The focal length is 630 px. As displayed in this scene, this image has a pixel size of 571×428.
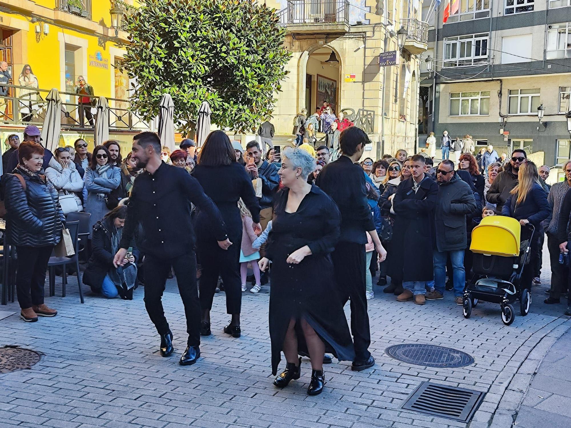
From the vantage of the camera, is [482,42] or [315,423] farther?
[482,42]

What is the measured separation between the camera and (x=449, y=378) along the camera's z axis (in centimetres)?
559

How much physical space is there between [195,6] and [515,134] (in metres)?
31.7

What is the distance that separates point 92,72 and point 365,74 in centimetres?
1299

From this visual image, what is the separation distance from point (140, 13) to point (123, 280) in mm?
9289

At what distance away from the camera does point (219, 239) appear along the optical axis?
18.8 ft

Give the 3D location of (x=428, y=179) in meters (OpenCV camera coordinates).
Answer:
(1.90, -0.45, 8.44)

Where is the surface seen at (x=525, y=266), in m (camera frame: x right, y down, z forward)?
(3.15, 0.68, 8.31)

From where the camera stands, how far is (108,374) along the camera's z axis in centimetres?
537

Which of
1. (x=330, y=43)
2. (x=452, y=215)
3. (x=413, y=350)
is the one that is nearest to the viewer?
(x=413, y=350)

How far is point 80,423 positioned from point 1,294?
4376 mm

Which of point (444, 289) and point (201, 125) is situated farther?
point (201, 125)

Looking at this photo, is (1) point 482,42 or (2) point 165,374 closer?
(2) point 165,374

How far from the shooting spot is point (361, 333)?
18.6 feet

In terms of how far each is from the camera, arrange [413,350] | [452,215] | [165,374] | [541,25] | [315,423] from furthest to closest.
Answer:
[541,25]
[452,215]
[413,350]
[165,374]
[315,423]

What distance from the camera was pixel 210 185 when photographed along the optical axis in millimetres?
6238

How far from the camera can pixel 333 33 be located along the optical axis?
29734mm

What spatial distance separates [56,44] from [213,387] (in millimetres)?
19468

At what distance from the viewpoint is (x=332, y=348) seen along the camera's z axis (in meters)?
5.02

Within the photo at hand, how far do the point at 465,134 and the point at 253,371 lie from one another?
133ft

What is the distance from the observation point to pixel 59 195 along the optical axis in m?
9.26

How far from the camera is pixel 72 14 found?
868 inches

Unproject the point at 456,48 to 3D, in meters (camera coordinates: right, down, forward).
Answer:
(11.86, -11.49, 43.91)
